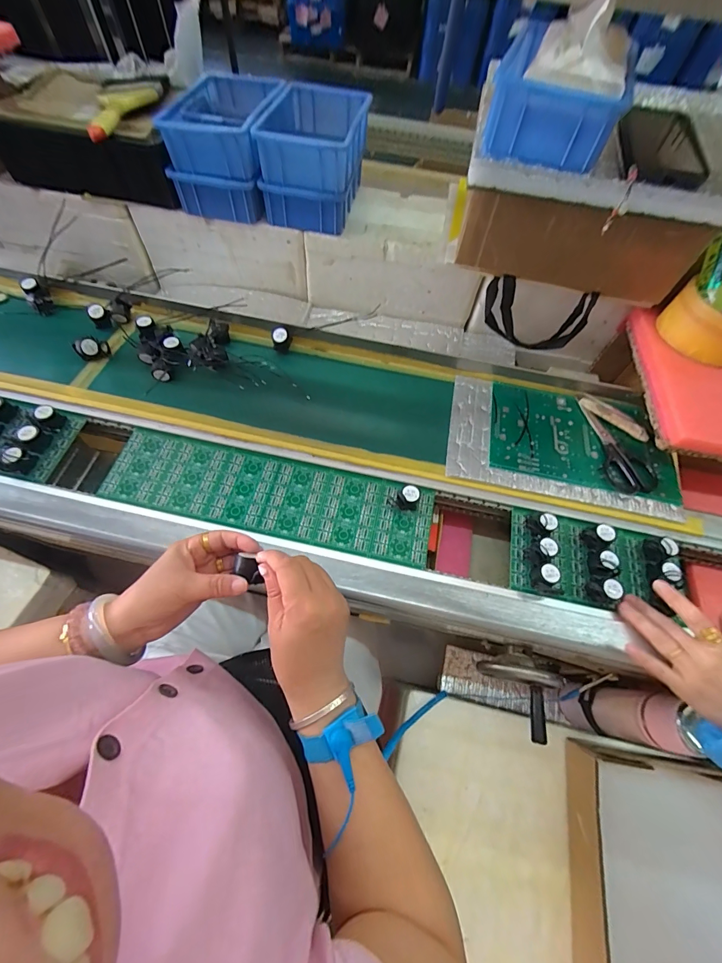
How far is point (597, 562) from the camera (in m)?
0.426
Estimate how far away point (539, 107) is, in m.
0.381
